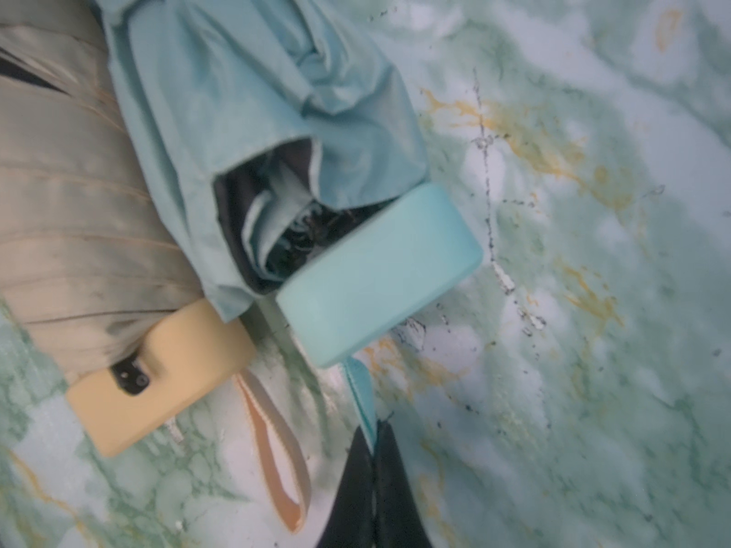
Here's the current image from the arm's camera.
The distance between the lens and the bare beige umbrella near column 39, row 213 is 77 mm.
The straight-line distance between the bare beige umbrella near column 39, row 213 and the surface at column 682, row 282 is 185 mm.
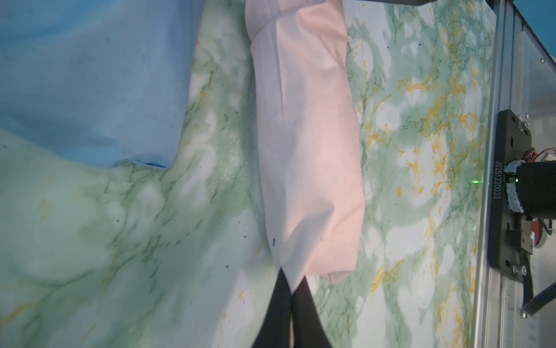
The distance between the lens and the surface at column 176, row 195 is 107 mm.
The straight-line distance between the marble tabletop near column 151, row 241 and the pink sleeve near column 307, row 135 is 94 mm.
